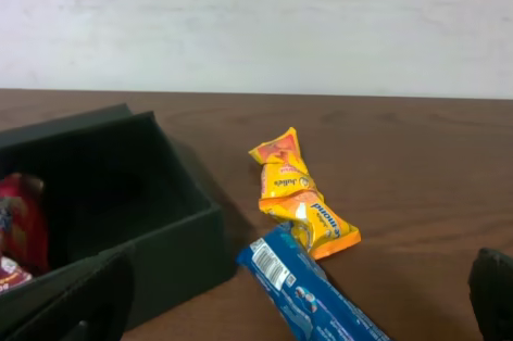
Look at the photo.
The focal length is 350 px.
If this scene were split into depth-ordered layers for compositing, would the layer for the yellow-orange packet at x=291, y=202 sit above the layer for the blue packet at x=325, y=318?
No
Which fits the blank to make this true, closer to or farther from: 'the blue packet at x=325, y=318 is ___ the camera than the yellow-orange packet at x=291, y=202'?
Closer to
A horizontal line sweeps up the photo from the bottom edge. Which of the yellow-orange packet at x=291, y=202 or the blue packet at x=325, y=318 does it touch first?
The blue packet
